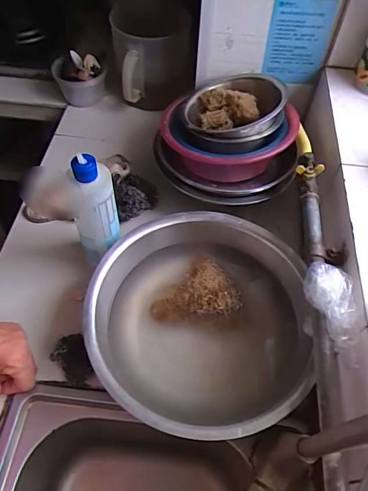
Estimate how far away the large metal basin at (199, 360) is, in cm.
56.4
